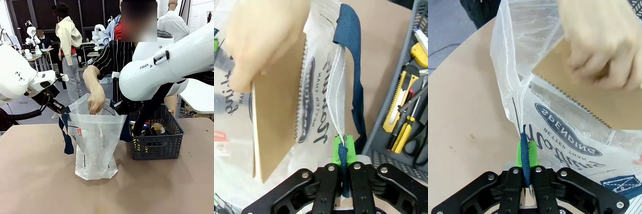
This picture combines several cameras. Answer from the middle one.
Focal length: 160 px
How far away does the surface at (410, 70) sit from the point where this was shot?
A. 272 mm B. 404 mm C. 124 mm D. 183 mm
A.
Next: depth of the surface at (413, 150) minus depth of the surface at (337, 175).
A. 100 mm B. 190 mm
B.
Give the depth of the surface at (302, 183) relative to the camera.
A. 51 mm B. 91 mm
B.
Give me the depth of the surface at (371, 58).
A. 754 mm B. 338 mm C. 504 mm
B.
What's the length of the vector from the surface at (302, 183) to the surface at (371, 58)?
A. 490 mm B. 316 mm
B.
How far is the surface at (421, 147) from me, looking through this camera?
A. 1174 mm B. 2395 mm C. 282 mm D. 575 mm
C.
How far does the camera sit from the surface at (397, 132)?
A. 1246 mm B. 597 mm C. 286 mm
C.
